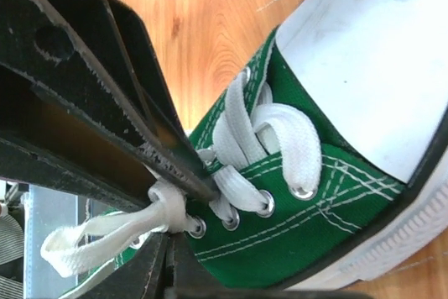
Centering the tool tip on the shoe at <356, 136> calls for a sideways translation of five centimetres right.
The distance between the camera and the shoe at <356, 136> comes out to ten centimetres.
